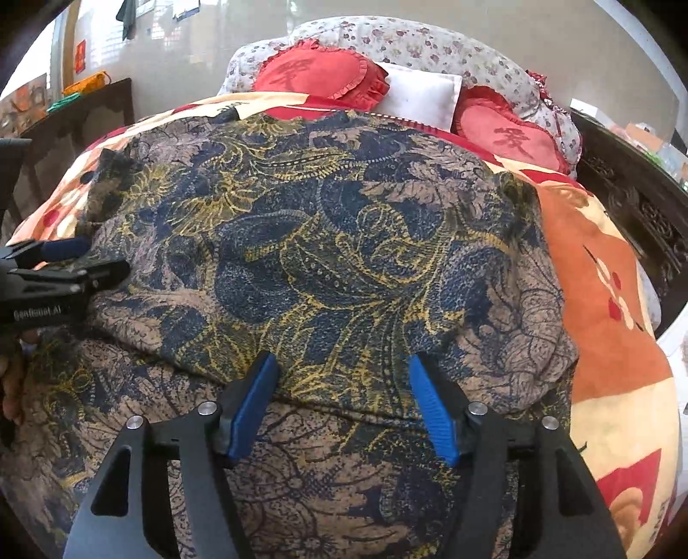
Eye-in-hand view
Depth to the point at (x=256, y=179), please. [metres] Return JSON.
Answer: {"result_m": 0.181}
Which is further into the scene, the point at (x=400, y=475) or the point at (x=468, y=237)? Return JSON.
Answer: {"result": "point at (x=468, y=237)"}
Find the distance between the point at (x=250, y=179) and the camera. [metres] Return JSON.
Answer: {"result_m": 0.181}
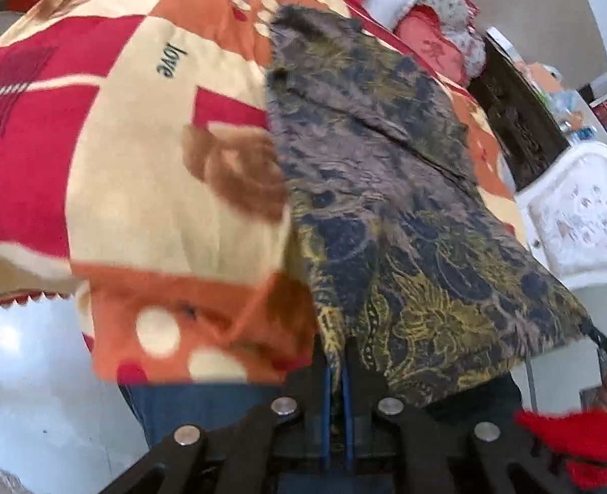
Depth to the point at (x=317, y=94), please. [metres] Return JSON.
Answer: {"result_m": 0.306}
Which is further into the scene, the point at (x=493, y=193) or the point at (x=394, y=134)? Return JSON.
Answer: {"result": "point at (x=493, y=193)"}
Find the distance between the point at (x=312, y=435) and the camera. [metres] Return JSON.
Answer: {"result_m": 0.067}
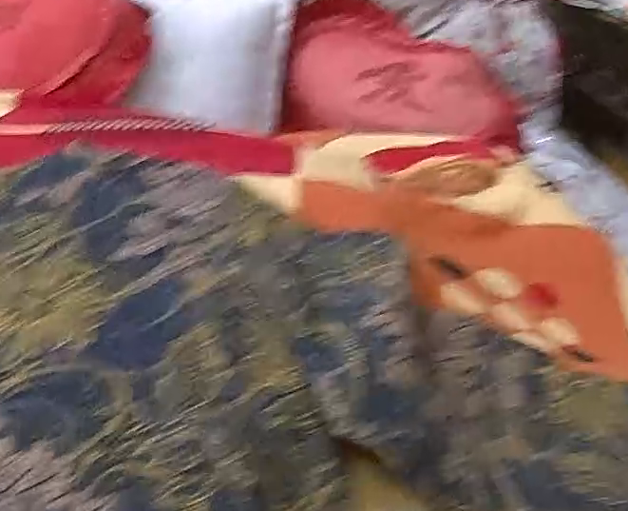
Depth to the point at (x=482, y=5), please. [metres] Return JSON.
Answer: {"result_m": 1.074}
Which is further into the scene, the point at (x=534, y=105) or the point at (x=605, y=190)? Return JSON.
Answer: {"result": "point at (x=534, y=105)"}
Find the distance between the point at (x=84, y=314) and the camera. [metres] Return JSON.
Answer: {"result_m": 0.324}
